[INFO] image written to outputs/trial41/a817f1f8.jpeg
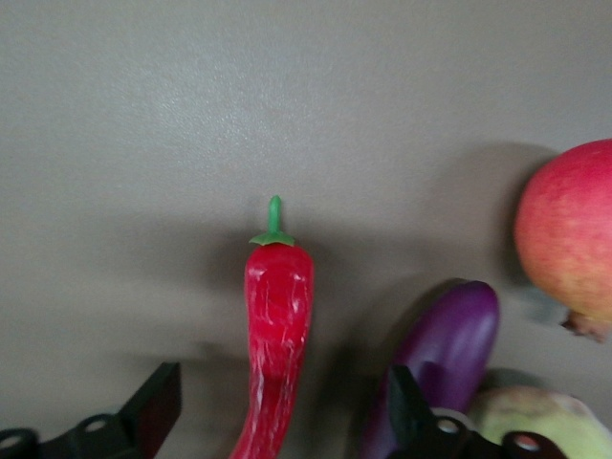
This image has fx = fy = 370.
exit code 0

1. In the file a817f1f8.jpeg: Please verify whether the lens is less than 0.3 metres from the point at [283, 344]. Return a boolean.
True
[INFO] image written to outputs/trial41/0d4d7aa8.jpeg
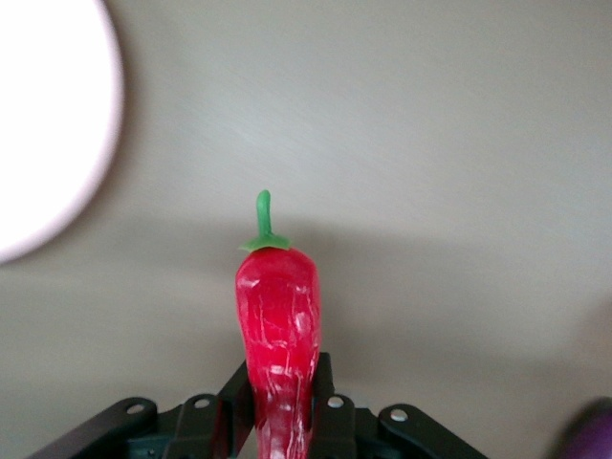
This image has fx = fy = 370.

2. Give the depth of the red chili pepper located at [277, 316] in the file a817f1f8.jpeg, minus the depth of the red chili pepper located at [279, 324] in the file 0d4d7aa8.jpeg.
0.038 metres
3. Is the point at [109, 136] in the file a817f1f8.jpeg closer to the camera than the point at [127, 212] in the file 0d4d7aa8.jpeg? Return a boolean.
True
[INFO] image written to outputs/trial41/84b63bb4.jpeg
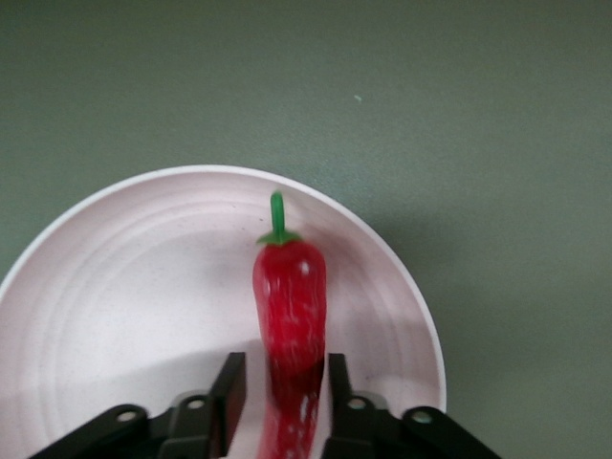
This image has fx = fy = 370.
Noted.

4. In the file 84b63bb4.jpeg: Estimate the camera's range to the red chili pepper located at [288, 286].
Around 0.142 metres
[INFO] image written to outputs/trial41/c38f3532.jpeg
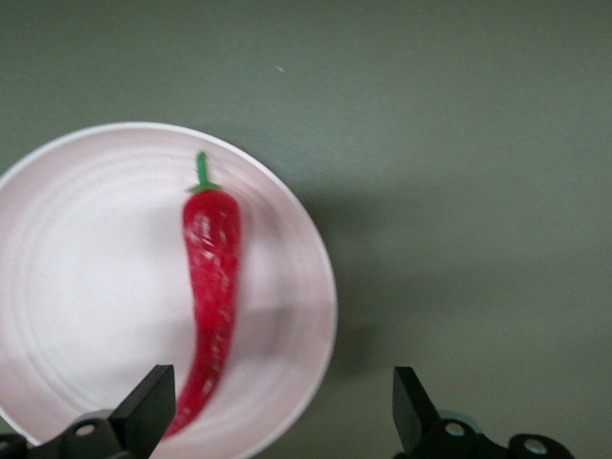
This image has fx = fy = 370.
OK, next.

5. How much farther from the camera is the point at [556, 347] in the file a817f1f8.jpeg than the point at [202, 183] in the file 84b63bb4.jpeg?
0.047 metres
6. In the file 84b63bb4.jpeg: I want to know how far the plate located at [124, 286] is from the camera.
Around 0.172 metres
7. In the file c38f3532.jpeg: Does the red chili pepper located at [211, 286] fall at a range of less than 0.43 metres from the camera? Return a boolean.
True
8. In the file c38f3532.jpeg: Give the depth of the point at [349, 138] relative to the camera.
Around 0.217 metres
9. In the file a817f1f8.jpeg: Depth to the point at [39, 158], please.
Around 0.166 metres
